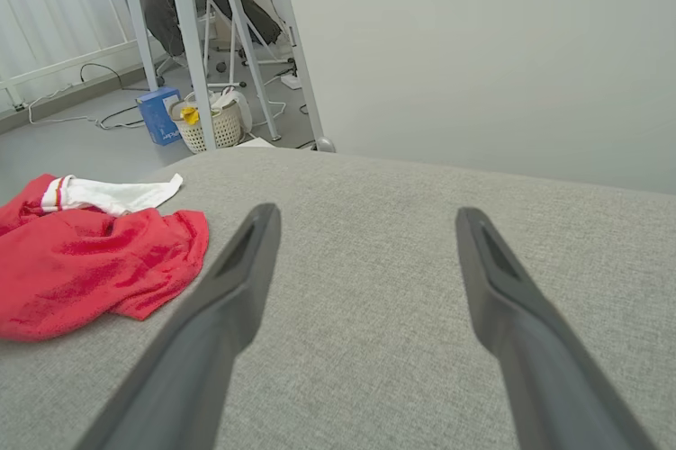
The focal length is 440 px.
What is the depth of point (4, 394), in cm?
25.8
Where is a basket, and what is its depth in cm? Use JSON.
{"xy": [227, 117], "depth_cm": 143.1}
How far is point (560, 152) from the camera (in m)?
0.544
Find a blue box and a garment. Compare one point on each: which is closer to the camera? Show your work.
Blue box: at (155, 103), depth ≈ 158.0 cm
Garment: at (47, 270), depth ≈ 29.2 cm
Depths: 29.2 < 158.0
Answer: garment
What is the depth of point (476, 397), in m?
0.192
